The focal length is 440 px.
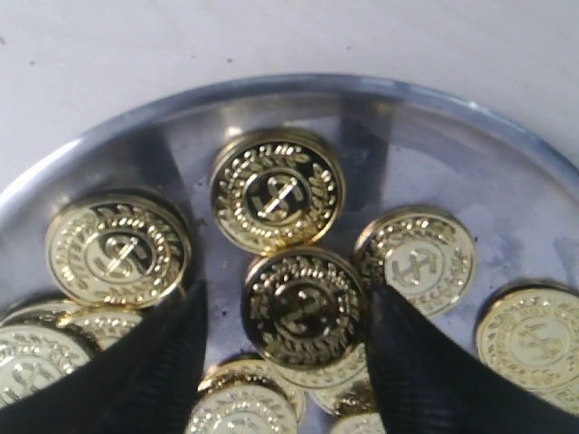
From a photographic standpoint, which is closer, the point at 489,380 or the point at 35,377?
the point at 489,380

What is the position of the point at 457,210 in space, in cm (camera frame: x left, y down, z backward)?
(-4.6, 0.4, -12.1)

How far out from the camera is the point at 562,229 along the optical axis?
0.12 m

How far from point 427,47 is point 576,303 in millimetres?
85

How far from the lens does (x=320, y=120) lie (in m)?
0.11

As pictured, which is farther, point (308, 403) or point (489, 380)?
point (308, 403)

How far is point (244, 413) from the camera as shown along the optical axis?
133mm

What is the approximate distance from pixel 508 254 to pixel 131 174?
10.4 cm

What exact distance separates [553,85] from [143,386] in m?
0.12

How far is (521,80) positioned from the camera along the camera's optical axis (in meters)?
0.11

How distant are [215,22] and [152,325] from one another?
0.07 metres

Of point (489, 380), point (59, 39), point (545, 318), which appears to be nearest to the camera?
point (489, 380)

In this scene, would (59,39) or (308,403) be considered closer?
(59,39)

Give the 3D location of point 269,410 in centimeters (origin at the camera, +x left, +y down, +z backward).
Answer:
(0.6, 6.4, -13.3)

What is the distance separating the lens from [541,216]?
0.12 meters

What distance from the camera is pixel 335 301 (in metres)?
0.12

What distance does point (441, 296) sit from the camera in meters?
0.13

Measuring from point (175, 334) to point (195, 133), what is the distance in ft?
0.15

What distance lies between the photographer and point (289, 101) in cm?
10.7

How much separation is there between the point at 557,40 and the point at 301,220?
0.255 ft

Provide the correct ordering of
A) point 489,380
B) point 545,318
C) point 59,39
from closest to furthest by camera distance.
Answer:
point 489,380
point 59,39
point 545,318

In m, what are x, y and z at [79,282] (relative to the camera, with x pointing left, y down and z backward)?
(0.054, 0.022, -0.116)

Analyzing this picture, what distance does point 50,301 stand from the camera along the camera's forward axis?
0.384 ft
